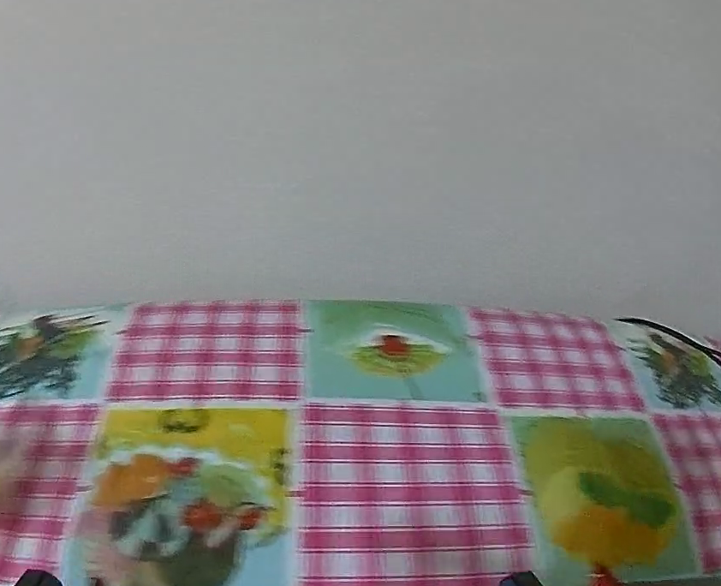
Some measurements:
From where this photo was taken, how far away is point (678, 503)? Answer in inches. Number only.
10.7
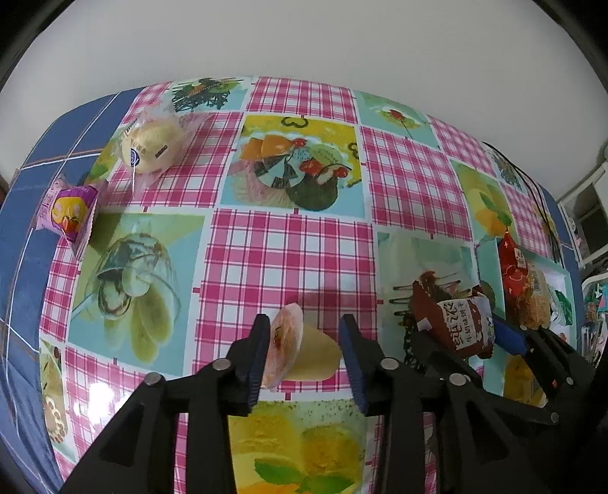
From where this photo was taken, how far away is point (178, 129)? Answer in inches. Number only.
5.5
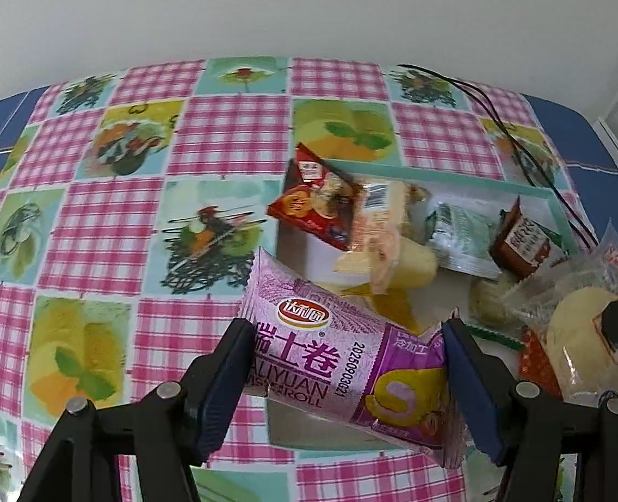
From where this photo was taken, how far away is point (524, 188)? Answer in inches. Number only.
11.7
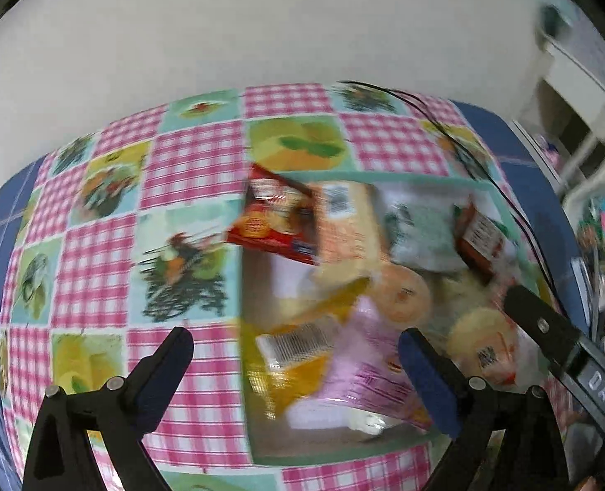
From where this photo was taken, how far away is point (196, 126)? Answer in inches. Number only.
11.4
